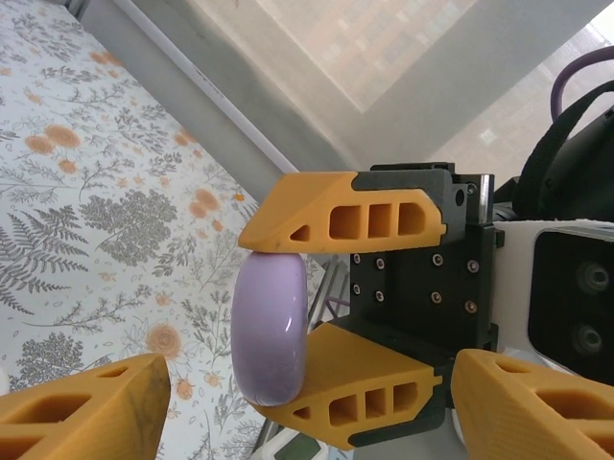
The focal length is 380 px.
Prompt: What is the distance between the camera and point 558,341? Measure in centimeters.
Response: 12.0

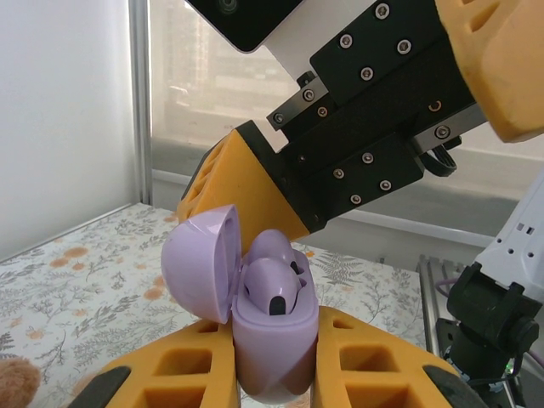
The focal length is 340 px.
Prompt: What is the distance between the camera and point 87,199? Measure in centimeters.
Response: 79.9

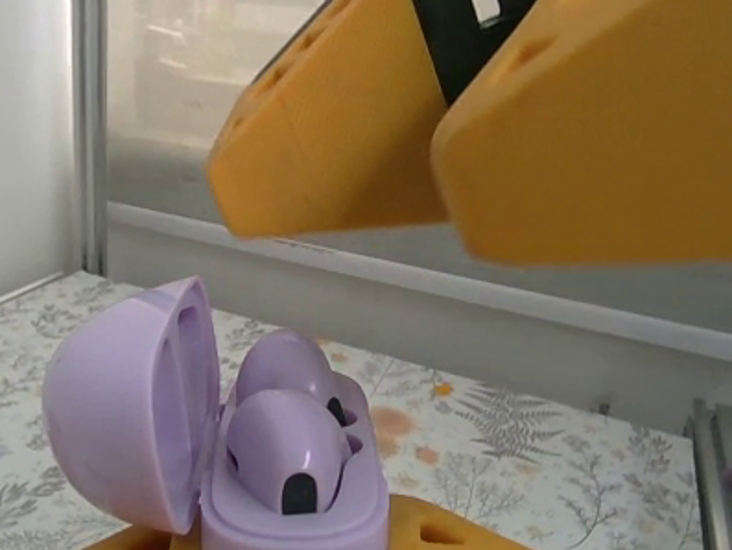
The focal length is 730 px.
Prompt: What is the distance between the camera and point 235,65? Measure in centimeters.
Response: 85.6

